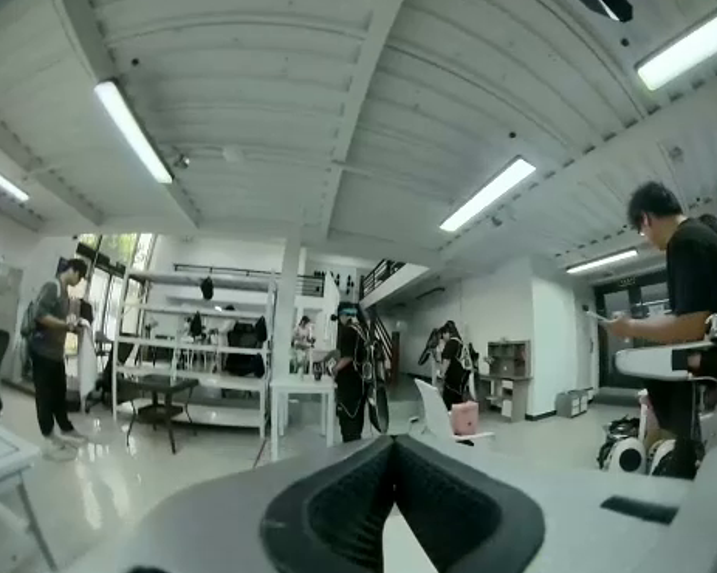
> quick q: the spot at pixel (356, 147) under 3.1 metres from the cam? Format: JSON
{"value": true}
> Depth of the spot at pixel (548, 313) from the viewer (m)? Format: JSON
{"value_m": 3.28}
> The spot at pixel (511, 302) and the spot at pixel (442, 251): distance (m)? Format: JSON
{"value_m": 1.57}
